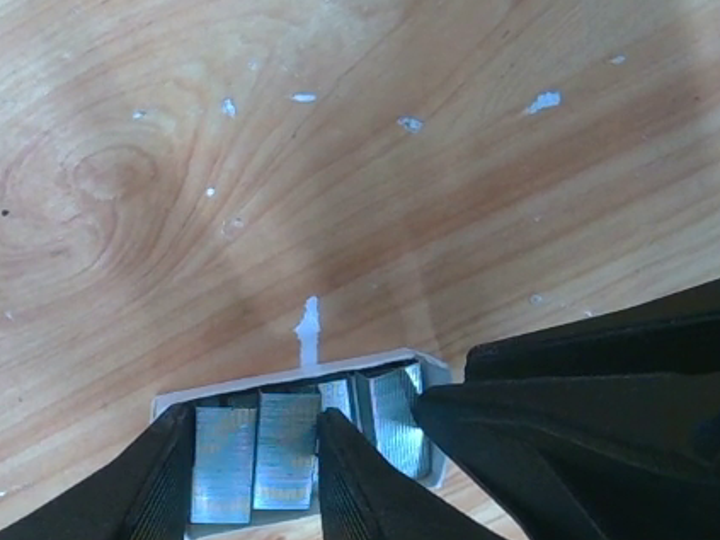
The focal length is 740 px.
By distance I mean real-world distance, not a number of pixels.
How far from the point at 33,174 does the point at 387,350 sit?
80mm

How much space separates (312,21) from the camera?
13.7 cm

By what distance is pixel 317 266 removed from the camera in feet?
0.495

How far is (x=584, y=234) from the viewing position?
0.161 meters

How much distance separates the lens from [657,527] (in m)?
0.101

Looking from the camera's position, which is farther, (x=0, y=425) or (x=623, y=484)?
(x=0, y=425)

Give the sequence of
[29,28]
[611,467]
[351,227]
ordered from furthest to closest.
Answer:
1. [351,227]
2. [29,28]
3. [611,467]

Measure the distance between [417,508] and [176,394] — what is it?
7.3 cm

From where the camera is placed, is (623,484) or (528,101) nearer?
(623,484)

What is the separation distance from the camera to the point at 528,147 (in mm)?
153

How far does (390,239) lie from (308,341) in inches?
1.07

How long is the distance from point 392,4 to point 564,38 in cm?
3.4

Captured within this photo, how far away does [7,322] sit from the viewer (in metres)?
0.140

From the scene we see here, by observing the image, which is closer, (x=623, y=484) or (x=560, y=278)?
(x=623, y=484)

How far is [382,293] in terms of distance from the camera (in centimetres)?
15.6

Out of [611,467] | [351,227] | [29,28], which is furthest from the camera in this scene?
[351,227]

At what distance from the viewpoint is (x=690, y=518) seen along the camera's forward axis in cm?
9.3

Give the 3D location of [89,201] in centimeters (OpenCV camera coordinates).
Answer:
(-5.2, -1.3, 13.7)

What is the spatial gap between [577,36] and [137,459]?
11.1cm

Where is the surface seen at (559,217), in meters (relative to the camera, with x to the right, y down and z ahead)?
(0.040, -0.010, 0.159)

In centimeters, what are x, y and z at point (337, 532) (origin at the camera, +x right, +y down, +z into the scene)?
(-0.3, 3.8, 10.4)

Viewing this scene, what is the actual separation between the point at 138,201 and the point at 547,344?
8.0 cm

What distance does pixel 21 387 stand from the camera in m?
0.145
